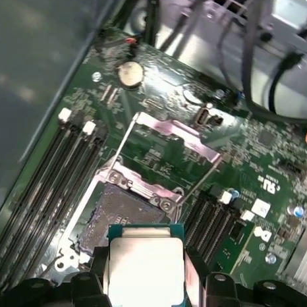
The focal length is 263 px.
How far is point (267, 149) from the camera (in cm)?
21.5
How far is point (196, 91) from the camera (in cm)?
21.4
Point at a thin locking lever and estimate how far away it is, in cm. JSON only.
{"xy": [208, 173], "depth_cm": 21.1}
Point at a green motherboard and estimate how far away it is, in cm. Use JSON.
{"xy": [264, 161], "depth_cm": 21.4}
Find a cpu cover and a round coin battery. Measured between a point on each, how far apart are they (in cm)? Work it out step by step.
Cpu cover: at (173, 127), depth ≈ 21.2 cm
Round coin battery: at (131, 74), depth ≈ 20.6 cm
Gap across the image ≈ 5.4 cm
Depth gap = 21.2 − 20.6 = 0.6 cm
Straight-line distance = √(gap across the image² + depth gap²) = √(5.4² + 0.6²) = 5.4 cm
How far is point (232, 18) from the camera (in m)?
0.227
